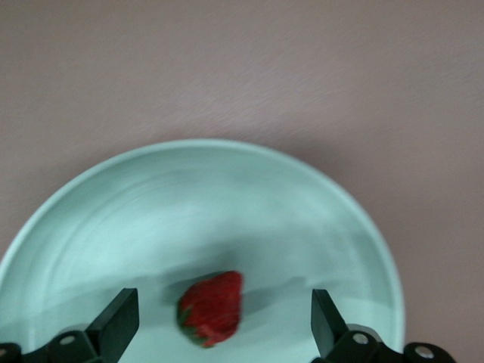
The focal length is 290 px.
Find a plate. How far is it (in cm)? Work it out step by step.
Pixel: (167, 215)
Edge pixels: (7, 251), (388, 251)
Apparent span = 388 - 7 = 381 px
True span ≈ 17.7 cm
Depth = focal length × true span / apparent span = 290 × 17.7 / 381 = 13.5 cm
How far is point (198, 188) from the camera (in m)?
0.143
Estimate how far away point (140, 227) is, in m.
0.145
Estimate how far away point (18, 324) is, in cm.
13.6
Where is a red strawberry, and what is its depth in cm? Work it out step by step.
Pixel: (210, 305)
Edge pixels: (207, 347), (210, 278)
Apparent span = √((210 - 207)² + (347 - 278)²) = 69 px
True span ≈ 3.3 cm
Depth = focal length × true span / apparent span = 290 × 3.3 / 69 = 13.9 cm
